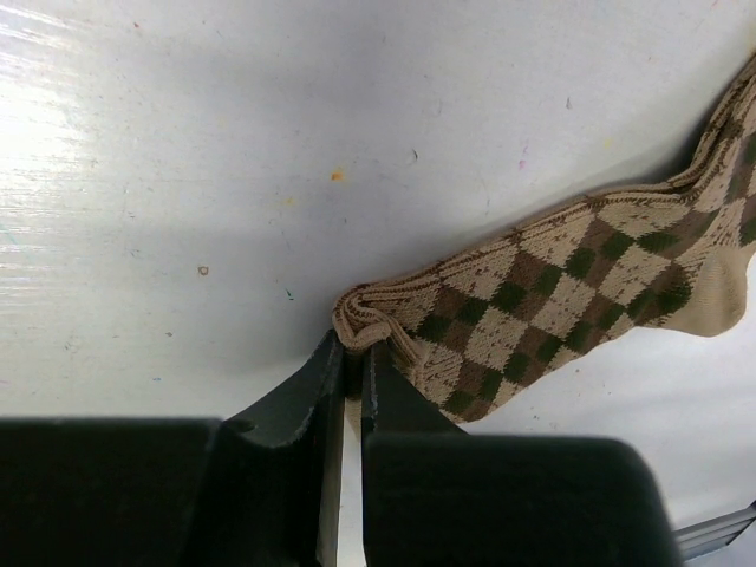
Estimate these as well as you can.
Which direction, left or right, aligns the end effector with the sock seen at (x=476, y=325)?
Right for the sock seen at (x=476, y=325).
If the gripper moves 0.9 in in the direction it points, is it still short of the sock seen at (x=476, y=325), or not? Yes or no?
No.
